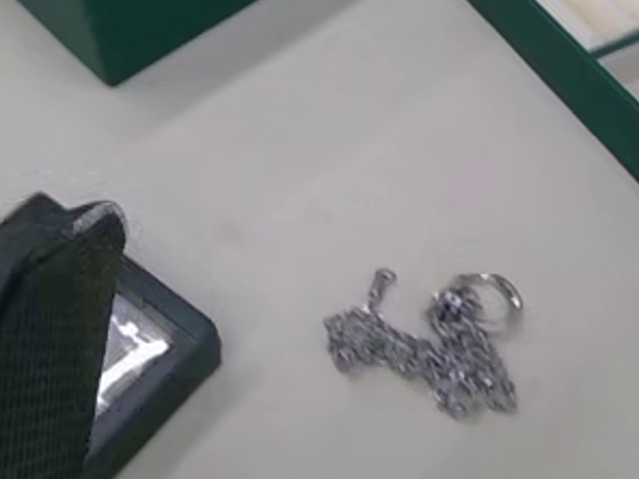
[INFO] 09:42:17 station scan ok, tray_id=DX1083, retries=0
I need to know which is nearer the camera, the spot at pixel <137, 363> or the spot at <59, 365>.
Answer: spot at <59, 365>
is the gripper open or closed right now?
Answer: can't tell, only one finger clearly visible
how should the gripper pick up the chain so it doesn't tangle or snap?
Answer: gently, lift slowly by one end
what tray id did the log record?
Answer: DX1083
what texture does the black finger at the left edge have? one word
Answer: ridged
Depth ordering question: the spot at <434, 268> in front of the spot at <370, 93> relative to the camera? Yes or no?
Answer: yes
